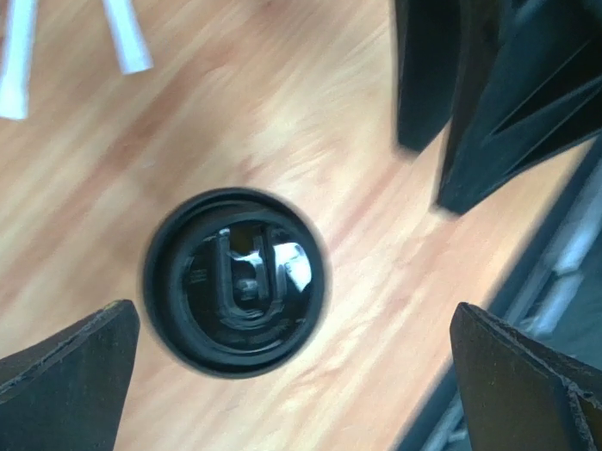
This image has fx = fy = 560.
> Are my fingertips within 4 centimetres of the lid?
No
